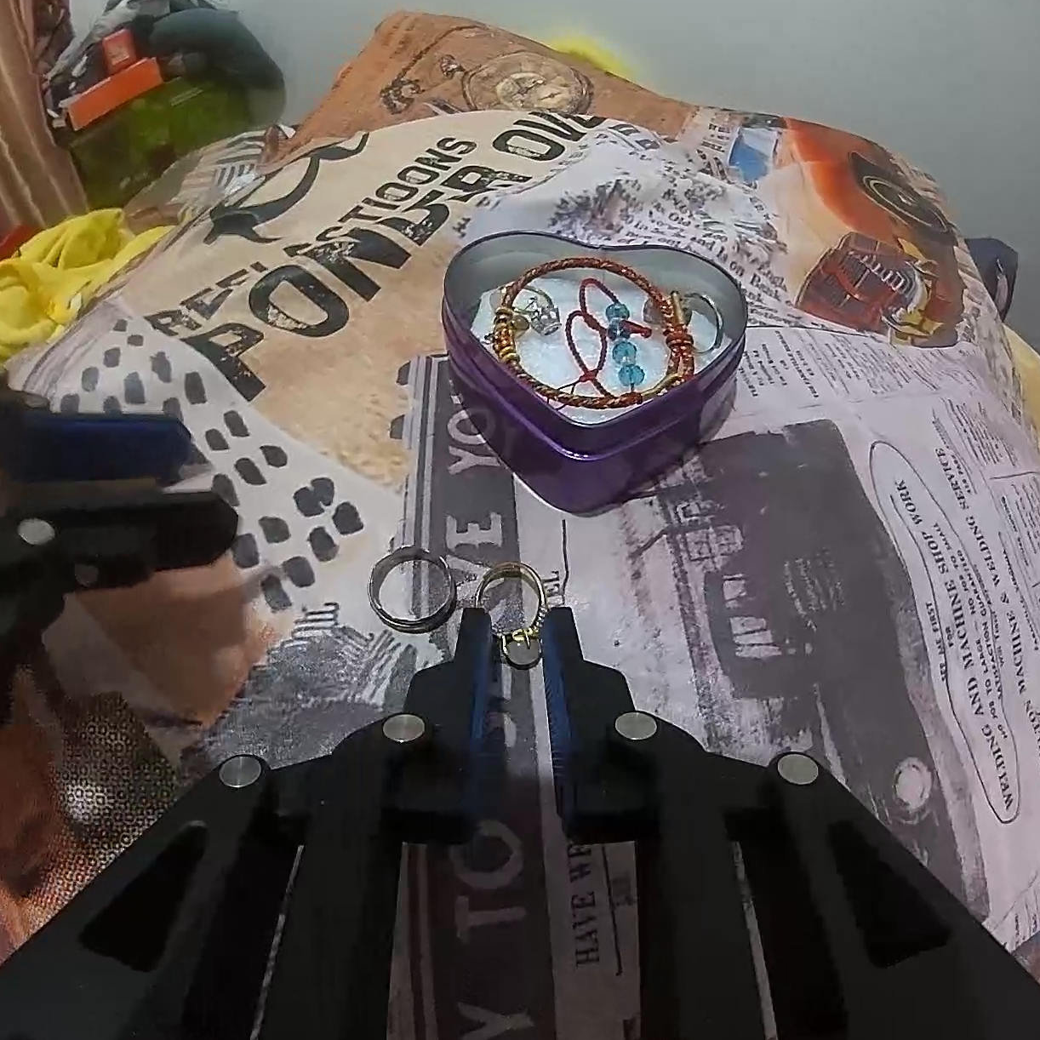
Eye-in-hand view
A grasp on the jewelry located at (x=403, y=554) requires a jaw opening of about 0.023 metres.
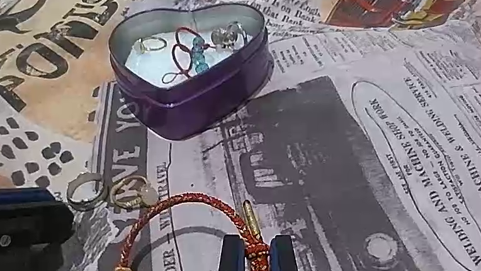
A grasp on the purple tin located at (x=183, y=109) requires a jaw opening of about 0.090 metres.
